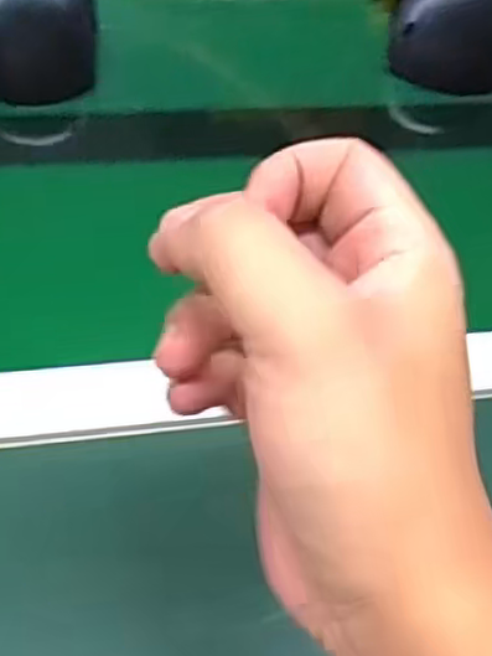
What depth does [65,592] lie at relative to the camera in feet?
1.72

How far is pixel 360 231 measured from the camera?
0.22 m

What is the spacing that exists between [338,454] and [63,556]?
39.2cm

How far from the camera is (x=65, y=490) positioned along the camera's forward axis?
531mm

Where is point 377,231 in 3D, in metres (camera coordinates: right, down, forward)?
(0.034, -0.025, 0.219)

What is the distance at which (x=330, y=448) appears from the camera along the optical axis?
17.8 centimetres

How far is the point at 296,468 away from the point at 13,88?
46.2cm

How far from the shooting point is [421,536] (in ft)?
0.59

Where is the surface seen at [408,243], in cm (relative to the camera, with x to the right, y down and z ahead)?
(4.0, -2.1, 21.3)

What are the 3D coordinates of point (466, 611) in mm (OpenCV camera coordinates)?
(47, 61, 181)

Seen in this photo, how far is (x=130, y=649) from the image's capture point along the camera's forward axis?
524 mm

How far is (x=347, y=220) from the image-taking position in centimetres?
22.8

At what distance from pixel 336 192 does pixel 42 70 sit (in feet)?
1.31

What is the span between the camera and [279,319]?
0.595 feet

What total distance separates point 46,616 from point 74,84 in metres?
0.35

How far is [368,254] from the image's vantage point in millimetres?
217
